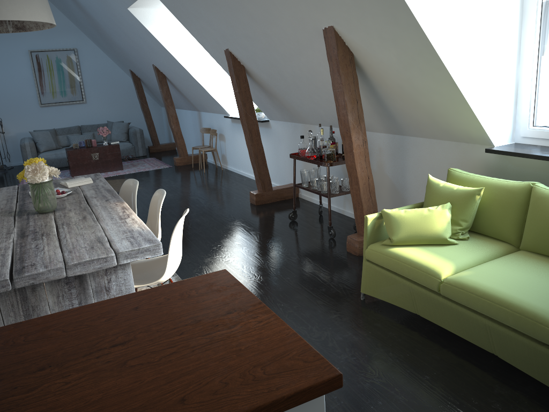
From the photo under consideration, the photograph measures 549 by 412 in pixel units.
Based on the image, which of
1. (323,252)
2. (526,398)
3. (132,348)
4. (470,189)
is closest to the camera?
(132,348)

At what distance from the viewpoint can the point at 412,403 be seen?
2.28 m

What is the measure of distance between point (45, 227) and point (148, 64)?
21.7ft

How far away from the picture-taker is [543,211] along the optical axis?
2.71 meters

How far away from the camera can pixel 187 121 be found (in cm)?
999

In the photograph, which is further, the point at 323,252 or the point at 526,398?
the point at 323,252

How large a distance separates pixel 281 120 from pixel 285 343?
206 inches

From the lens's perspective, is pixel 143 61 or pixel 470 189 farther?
pixel 143 61

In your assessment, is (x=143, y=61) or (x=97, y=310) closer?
(x=97, y=310)

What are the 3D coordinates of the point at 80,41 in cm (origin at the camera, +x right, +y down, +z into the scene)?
(-433, -368, 1061)

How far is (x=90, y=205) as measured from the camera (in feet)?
10.7

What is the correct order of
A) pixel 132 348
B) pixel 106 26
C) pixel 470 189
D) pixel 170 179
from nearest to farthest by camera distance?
pixel 132 348 < pixel 470 189 < pixel 170 179 < pixel 106 26

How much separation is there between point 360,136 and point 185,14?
2.79 meters

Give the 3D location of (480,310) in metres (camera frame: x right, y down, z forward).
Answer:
(1.04, 0.53, 2.41)

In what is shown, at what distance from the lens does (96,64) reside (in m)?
10.9

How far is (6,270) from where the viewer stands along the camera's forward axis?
2193 mm

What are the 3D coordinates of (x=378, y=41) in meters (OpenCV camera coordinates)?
(0.72, -1.13, 3.28)

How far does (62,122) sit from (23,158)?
1.66m

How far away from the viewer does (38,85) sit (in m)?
10.4

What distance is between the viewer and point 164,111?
11.6 meters

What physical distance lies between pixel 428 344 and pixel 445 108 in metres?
1.67

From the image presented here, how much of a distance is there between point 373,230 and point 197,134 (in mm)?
6882

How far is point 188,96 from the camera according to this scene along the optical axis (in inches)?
343
